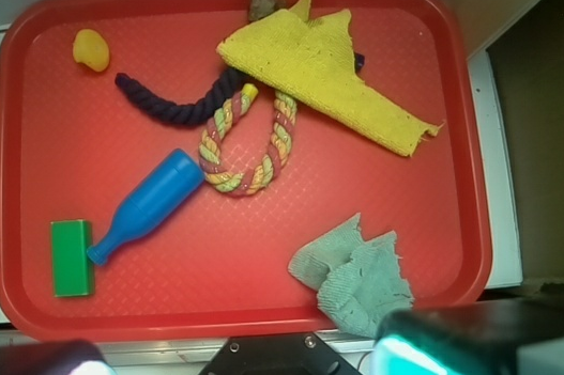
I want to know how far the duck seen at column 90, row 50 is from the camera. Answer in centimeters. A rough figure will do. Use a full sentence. The duck seen at column 90, row 50 appears at a camera distance of 29 cm.
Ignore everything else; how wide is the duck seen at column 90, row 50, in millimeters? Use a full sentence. For the duck seen at column 90, row 50, the width is 30 mm.
